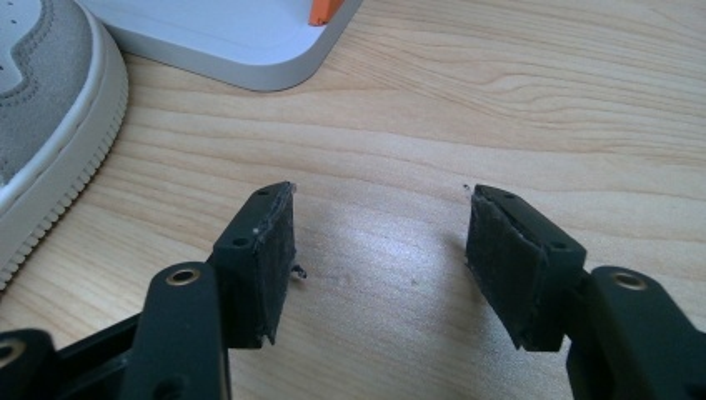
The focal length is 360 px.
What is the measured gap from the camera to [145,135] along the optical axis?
129 millimetres

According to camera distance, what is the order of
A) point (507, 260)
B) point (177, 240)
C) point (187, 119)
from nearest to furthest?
1. point (507, 260)
2. point (177, 240)
3. point (187, 119)

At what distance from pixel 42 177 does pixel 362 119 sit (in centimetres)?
9.9

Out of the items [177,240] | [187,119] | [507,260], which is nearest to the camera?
[507,260]

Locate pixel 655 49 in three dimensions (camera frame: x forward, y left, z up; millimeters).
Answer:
(155, -131, 65)

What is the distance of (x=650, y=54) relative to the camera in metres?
0.153

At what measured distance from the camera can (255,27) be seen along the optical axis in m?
0.142

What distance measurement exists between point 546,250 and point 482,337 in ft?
0.130

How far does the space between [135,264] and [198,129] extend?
0.169ft

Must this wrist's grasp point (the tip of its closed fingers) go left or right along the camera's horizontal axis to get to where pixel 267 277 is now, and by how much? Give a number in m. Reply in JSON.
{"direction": "left", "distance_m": 0.026}

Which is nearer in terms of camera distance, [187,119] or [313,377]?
[313,377]

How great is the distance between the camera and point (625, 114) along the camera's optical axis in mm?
136

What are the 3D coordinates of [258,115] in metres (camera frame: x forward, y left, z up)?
(0.134, 0.034, 0.032)

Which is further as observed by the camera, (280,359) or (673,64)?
(673,64)

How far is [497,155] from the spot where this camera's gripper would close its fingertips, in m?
0.050

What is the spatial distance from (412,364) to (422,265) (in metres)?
0.027

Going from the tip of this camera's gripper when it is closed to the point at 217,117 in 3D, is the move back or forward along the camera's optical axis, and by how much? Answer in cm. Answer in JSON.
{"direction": "forward", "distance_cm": 2.1}

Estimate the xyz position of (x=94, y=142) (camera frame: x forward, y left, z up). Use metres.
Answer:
(0.116, 0.083, 0.019)

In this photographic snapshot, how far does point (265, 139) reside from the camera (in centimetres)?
12.8

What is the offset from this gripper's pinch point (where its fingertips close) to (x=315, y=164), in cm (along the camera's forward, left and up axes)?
(1.1, 2.1, 2.1)

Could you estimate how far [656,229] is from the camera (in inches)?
4.43

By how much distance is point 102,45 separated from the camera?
0.403ft

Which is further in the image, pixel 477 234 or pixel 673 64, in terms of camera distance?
pixel 673 64

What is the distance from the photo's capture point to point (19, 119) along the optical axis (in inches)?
3.86

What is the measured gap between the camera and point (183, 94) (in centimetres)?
13.9

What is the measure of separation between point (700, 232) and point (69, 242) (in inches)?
7.67
